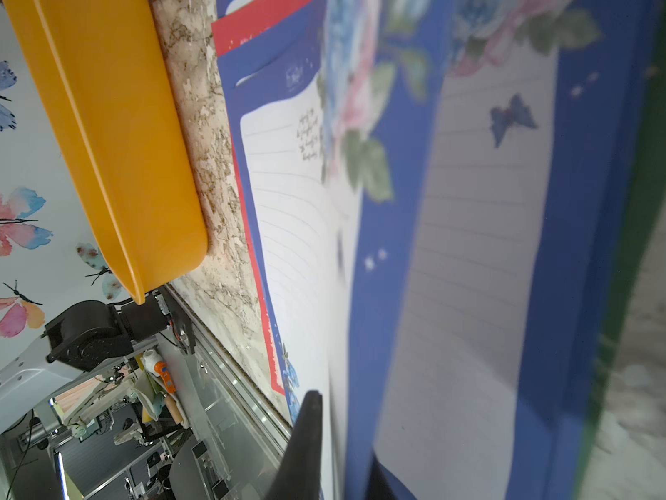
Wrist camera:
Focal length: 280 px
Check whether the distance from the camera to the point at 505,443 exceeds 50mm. yes
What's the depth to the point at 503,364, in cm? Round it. 10cm
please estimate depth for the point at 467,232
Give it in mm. 96mm
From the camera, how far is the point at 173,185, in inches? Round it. 9in
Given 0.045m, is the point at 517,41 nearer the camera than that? no
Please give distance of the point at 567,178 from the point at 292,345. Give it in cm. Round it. 18cm
